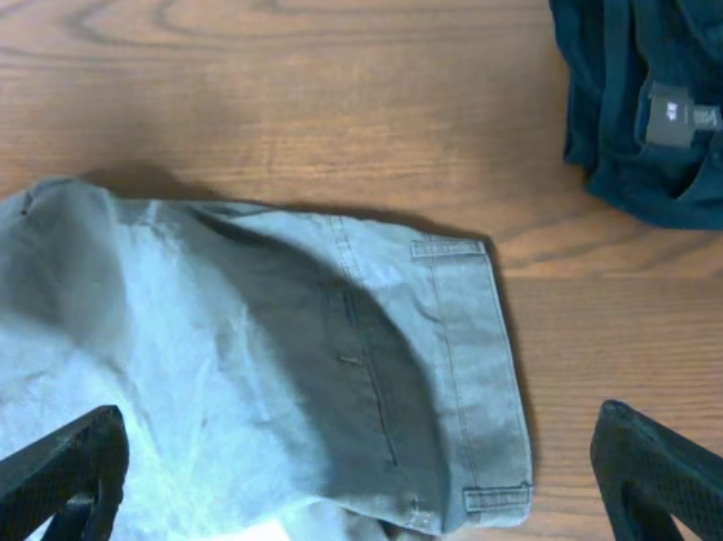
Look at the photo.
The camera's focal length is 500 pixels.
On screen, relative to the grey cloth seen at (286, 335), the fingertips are lower.
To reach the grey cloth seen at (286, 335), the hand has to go left.
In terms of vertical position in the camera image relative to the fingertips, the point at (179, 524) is further down.
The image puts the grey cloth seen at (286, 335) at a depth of 28.4 centimeters.
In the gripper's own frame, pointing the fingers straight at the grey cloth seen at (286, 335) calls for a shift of 4.0 centimeters left and 8.5 centimeters down.
